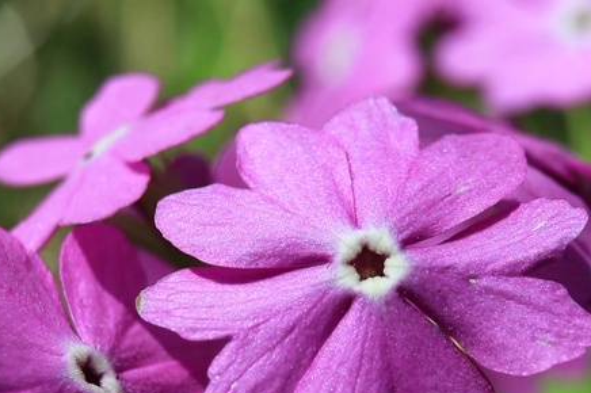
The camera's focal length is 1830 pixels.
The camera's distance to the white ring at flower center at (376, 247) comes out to 80 mm.
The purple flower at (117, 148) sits 88 mm from the camera.
